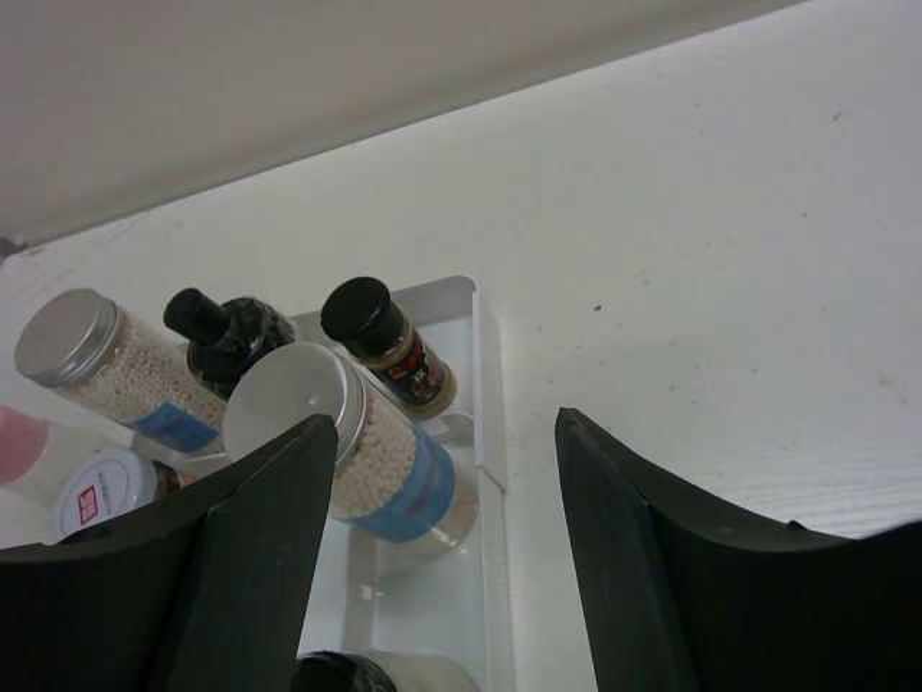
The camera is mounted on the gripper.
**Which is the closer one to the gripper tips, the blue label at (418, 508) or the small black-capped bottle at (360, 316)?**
The blue label.

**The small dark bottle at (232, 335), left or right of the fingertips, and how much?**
Left 0.119 metres.

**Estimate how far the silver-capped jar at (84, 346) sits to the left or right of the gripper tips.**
Left 0.194 metres.

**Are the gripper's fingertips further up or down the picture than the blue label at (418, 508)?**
Up.

